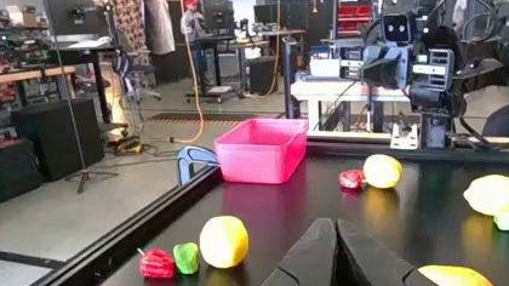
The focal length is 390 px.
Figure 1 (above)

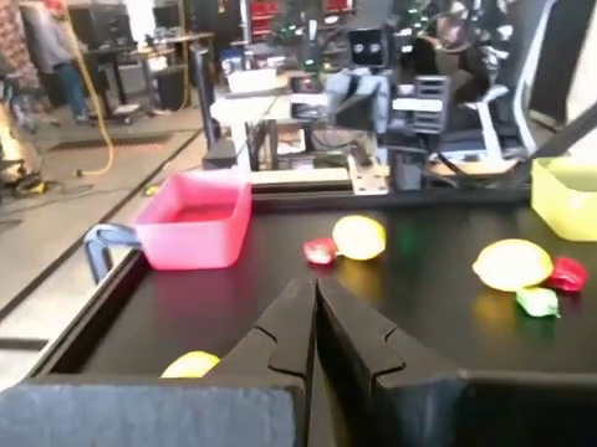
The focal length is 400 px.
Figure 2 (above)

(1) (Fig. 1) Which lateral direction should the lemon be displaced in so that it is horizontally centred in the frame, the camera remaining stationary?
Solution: Left.
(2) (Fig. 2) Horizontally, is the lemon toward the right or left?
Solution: Left.
